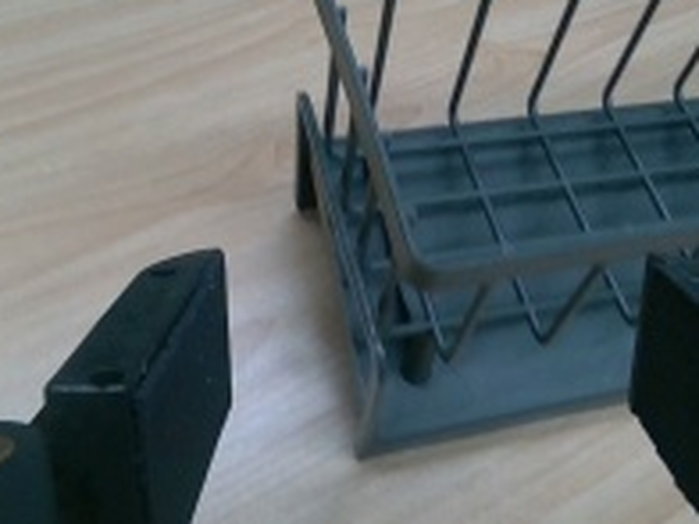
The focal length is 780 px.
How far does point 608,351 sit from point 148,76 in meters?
0.197

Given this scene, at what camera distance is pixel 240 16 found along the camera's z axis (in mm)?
324

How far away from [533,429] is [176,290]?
0.175 m

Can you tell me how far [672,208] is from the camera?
261 mm

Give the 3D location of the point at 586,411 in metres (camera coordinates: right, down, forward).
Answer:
(0.075, 0.048, 0.245)

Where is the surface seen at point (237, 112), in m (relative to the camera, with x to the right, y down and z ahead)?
(-0.043, -0.057, 0.296)

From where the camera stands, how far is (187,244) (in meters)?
0.262

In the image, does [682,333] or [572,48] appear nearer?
[682,333]

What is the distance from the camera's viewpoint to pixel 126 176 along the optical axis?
274 millimetres

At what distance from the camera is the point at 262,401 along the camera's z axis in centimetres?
23.5

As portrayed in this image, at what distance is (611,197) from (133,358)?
214 mm

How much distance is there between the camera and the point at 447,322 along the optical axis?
0.732 feet

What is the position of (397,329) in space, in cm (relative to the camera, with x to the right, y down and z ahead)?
(1.3, 1.8, 20.8)

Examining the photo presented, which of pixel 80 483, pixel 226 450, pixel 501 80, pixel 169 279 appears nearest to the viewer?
pixel 80 483

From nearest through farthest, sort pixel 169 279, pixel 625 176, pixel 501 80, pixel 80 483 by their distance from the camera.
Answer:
pixel 80 483 < pixel 169 279 < pixel 625 176 < pixel 501 80

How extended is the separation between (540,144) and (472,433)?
101 millimetres

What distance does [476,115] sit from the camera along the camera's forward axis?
0.308 metres

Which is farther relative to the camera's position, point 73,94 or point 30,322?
point 73,94

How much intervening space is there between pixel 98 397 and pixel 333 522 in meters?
0.160

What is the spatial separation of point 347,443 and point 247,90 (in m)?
0.146

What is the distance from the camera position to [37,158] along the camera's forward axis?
0.274 m

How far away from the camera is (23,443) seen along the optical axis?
0.226 ft

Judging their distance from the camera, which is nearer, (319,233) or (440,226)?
(440,226)
